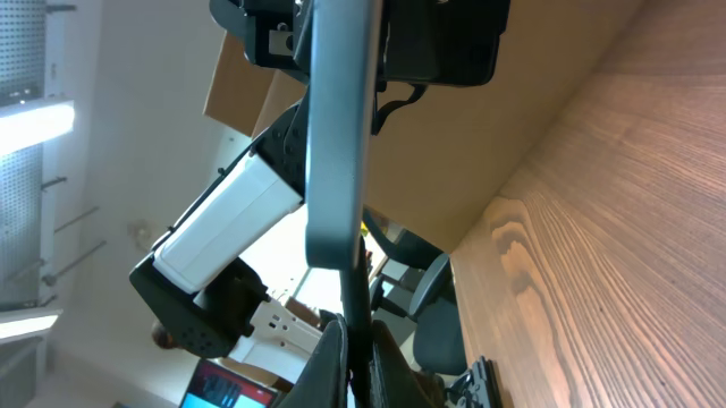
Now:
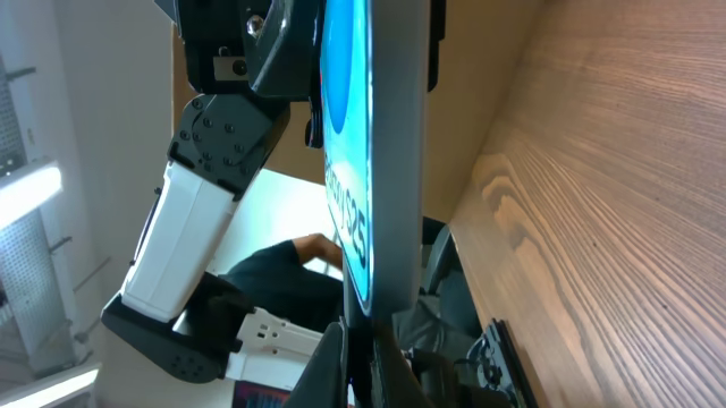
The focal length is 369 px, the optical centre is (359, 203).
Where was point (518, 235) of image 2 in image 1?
[523, 282]
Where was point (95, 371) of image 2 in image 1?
[55, 316]
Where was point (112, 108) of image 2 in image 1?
[140, 63]
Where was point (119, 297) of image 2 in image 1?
[151, 259]
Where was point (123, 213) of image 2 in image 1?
[123, 167]
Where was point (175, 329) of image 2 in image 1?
[195, 301]
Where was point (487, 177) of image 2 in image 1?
[500, 219]
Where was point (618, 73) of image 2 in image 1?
[655, 155]
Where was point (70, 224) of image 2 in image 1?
[69, 166]
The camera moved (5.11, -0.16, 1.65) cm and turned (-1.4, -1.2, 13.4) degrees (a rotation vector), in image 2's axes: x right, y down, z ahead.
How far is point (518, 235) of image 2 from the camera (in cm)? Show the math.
Match in image 1: (523, 282)
Lens distortion: small
With the camera's turn undone = (523, 282) rotated by (1.4, 1.2, -13.4) degrees = (545, 232)
Shift in x = 545 - 518 = 27 px
Pixels from centre = 545 - 359 = 186 px
Depth = (focal length * move right - pixels from centre * move ahead) / shift = (369 * 5.11 - 186 * 1.65) / 27 = (1885.59 - 306.9) / 27 = 1578.69 / 27 = 58.5 cm
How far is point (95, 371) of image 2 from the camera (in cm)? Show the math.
Match in image 1: (55, 316)
Lens distortion: small
With the camera's turn undone = (55, 316) rotated by (1.4, 1.2, -13.4) degrees = (103, 369)
Shift in x = 103 - 95 = 8 px, too small to triangulate
Depth by eye ≈ 264.9 cm
